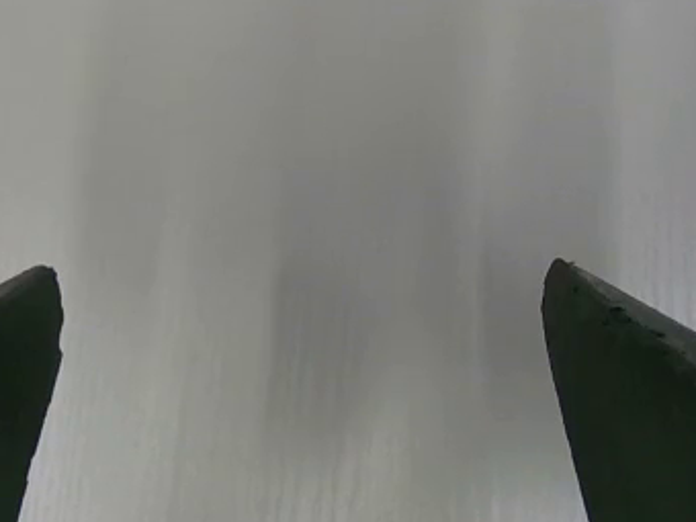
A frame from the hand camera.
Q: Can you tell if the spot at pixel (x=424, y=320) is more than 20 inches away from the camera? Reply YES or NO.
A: NO
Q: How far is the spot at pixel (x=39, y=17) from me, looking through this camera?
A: Approx. 9.9 inches
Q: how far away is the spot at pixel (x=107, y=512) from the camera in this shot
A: Approx. 9.5 inches
